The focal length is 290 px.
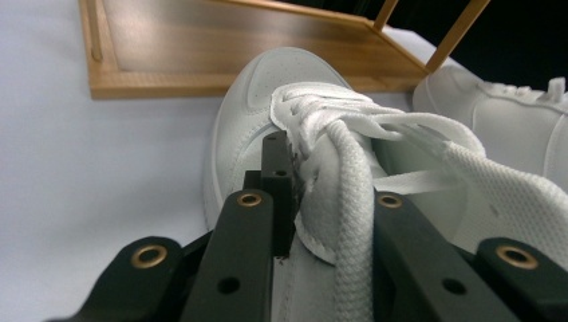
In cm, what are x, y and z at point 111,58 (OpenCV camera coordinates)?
(-13.7, -8.2, 22.9)

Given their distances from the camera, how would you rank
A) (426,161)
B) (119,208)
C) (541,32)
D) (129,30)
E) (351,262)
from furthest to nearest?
(541,32), (129,30), (119,208), (426,161), (351,262)

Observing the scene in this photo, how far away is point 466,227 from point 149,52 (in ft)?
0.875

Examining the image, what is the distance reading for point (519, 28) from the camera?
0.981 meters

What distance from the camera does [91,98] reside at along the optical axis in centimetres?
20.3

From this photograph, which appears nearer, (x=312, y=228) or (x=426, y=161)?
(x=312, y=228)

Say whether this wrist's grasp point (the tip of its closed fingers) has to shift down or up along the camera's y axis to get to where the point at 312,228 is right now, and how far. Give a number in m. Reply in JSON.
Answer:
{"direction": "down", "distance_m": 0.025}

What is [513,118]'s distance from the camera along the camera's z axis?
23.8 cm

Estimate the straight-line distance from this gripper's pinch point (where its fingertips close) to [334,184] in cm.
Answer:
2.7

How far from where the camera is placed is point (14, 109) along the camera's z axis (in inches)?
7.00

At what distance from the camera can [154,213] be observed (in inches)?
6.29

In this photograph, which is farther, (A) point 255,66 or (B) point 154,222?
(A) point 255,66

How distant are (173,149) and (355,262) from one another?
158 millimetres

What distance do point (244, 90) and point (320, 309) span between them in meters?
0.124

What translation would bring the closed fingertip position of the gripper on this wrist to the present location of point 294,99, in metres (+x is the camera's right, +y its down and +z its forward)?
(0.000, -0.026, 0.040)

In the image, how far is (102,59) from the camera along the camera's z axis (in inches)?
8.83

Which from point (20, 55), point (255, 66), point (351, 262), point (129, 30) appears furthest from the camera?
point (129, 30)

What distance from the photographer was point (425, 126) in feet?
0.377

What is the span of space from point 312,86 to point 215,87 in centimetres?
10.9

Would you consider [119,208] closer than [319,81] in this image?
Yes

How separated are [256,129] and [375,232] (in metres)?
0.087

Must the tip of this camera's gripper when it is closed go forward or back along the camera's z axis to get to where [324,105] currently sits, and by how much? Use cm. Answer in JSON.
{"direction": "forward", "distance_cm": 2.7}

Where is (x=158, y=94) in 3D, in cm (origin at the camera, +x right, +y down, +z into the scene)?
(-9.7, -5.2, 22.4)

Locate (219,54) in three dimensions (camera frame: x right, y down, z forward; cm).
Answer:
(-6.5, -10.7, 29.2)

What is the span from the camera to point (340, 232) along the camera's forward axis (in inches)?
2.97

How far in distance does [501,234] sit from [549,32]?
122.4cm

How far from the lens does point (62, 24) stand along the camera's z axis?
0.827ft
